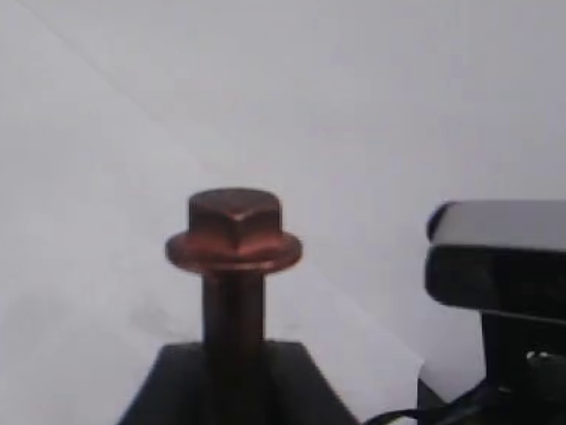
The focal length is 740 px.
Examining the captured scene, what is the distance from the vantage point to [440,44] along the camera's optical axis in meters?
0.54

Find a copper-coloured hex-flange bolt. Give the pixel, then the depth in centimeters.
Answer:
[234,236], 9.8 centimeters

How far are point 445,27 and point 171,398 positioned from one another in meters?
0.48

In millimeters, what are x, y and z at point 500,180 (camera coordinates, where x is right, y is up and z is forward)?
(162, 24, 571)

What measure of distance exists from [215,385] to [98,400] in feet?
1.05

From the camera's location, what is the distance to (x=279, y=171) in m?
0.62

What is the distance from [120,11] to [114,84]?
0.06 metres

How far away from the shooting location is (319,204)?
625 millimetres

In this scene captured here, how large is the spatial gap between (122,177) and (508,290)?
0.38 meters

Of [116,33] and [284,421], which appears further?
[116,33]

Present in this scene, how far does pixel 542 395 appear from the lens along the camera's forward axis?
0.21 m

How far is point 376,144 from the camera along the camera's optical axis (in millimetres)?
587

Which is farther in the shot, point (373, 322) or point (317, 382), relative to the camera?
point (373, 322)

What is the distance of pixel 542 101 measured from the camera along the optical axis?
21.00 inches

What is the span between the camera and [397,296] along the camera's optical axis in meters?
0.65

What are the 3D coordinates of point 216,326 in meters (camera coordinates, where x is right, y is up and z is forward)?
(-0.009, -0.015, 0.099)

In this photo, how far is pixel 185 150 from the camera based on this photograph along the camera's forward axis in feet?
2.07

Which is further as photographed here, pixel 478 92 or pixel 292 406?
pixel 478 92
